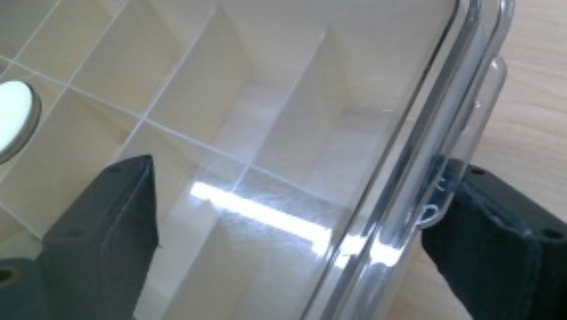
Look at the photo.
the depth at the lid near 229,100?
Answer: 0.220m
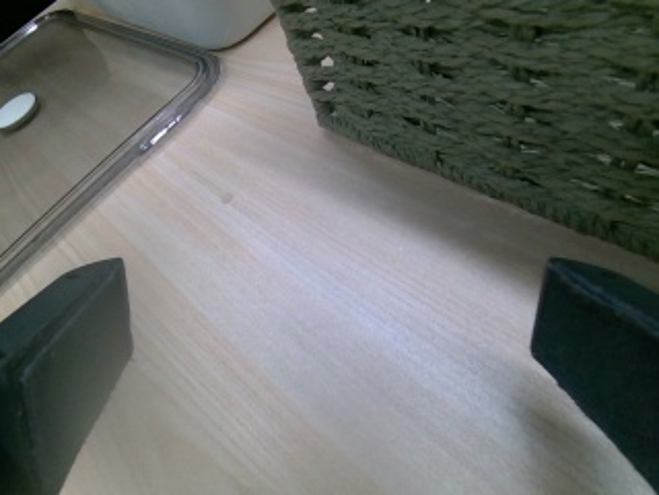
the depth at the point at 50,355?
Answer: 0.061m
